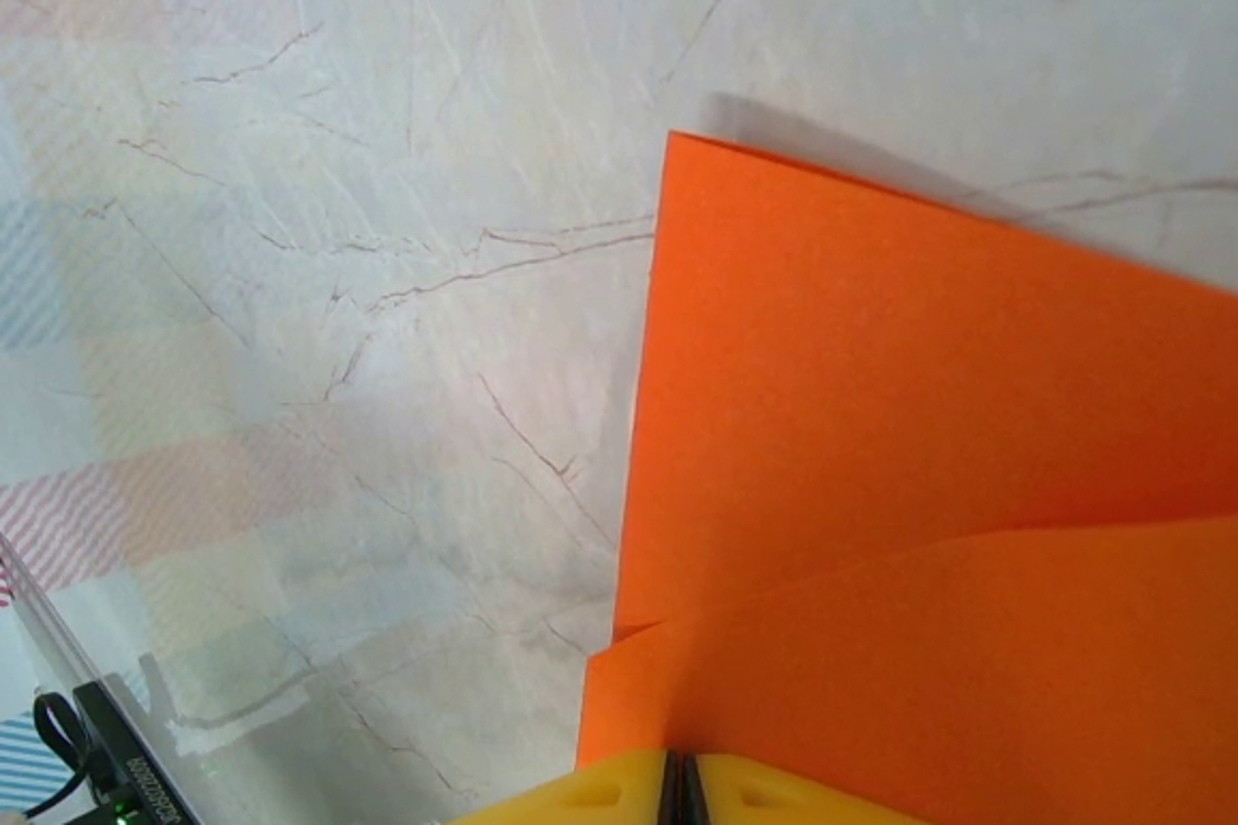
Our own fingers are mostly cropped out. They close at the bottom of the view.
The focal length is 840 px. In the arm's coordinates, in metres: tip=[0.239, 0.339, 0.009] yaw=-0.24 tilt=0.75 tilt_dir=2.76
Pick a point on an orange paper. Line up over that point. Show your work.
Orange paper: pixel (997, 508)
Where the gripper would land: (690, 787)
Offset right in the image ~ 0.031 m
Offset up in the image ~ 0.043 m
Image right, in the arm's axes = (cos(yaw), sin(yaw)) = (cos(-0.24), sin(-0.24)) = (0.971, -0.238)
Image up, in the arm's axes = (-sin(yaw), cos(yaw)) = (0.238, 0.971)
Move = offset right * image right + offset up * image up = 0.031 * (0.971, -0.238) + 0.043 * (0.238, 0.971) = (0.040, 0.034) m
Goal = tip + move = (0.239, 0.339) + (0.040, 0.034) = (0.279, 0.373) m
Distance to move = sqrt(0.040**2 + 0.034**2) = 0.052 m
Lined up already (within 0.02 m)? 0.052 >= 0.02, so no
